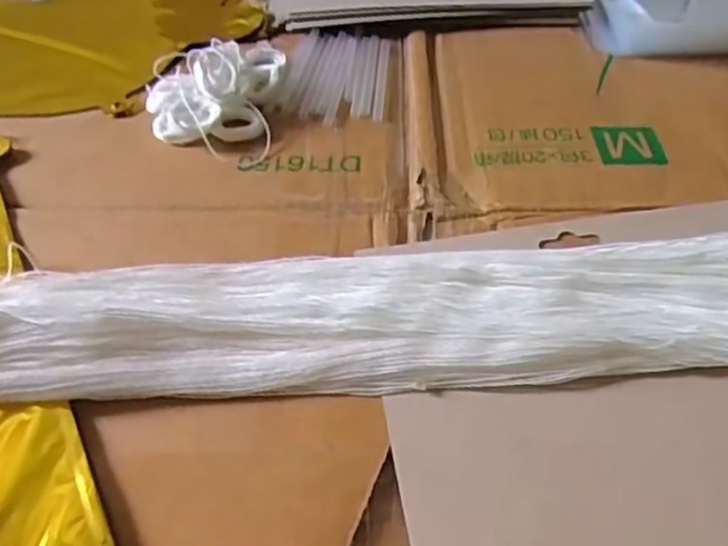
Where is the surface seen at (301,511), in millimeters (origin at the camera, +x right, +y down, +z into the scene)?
(-21, 81, 244)

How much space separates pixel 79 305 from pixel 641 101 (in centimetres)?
31.4

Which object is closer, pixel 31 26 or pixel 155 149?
pixel 155 149

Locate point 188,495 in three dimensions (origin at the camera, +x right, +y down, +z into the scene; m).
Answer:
(-0.061, 0.077, 0.249)

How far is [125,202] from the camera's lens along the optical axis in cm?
35.4

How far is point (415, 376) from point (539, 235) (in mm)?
99

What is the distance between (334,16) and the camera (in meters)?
0.47

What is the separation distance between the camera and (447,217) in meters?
0.34

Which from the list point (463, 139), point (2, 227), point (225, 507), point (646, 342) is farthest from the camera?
point (463, 139)

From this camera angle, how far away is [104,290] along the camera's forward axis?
287 millimetres

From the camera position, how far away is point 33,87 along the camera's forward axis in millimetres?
443

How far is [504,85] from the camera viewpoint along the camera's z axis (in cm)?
41.5

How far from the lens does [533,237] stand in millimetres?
324

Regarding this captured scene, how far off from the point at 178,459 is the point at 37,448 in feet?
0.16

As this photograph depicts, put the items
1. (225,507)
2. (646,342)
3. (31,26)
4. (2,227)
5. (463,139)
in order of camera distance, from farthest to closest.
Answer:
1. (31,26)
2. (463,139)
3. (2,227)
4. (646,342)
5. (225,507)

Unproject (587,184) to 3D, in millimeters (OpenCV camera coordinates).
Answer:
(110, -43, 348)

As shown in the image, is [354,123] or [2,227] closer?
[2,227]

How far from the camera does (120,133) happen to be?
1.299 feet

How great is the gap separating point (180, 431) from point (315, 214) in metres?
0.13

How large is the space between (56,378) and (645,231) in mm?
258

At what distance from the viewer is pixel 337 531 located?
24.0 cm

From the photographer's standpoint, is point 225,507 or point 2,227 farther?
point 2,227

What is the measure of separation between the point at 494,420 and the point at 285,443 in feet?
0.26
